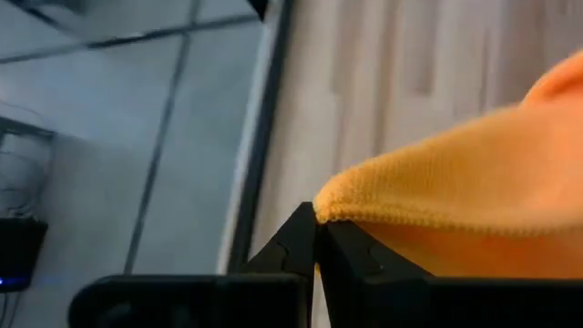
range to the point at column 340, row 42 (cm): 36.2
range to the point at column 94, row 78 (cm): 232.5
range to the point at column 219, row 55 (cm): 173.3
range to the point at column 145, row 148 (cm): 185.9
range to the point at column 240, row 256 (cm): 35.0
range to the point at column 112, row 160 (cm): 199.0
